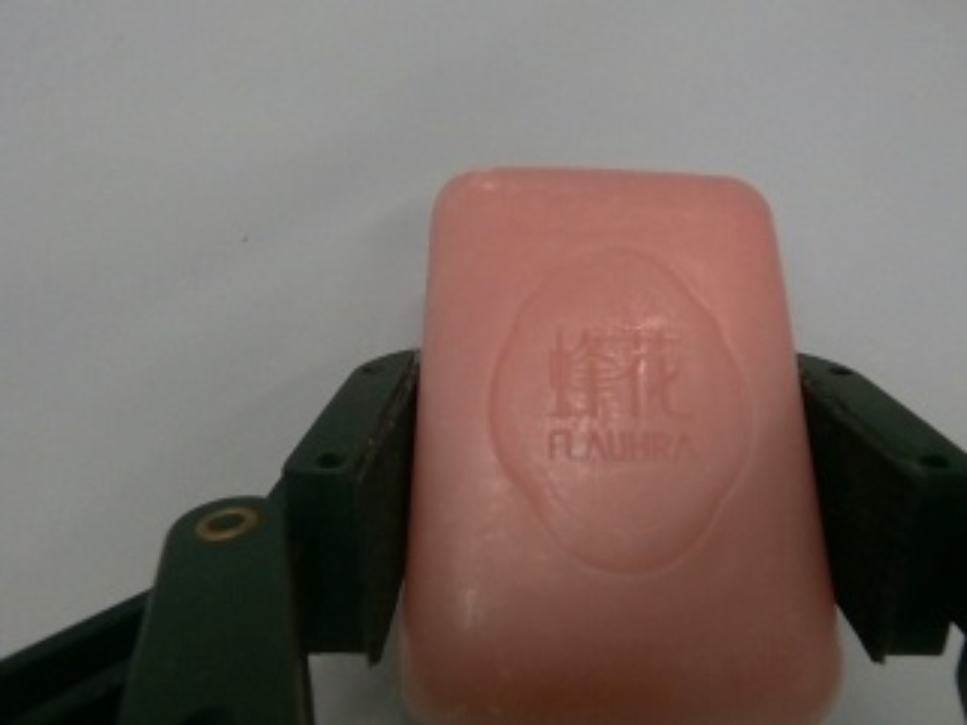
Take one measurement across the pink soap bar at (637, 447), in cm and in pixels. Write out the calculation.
Actual size ≈ 4.7 cm
Opposite edges: (418, 447), (805, 447)
Size in the image = 805 − 418 = 387 px
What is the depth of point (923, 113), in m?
0.14
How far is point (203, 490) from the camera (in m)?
0.10
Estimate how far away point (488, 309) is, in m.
0.08
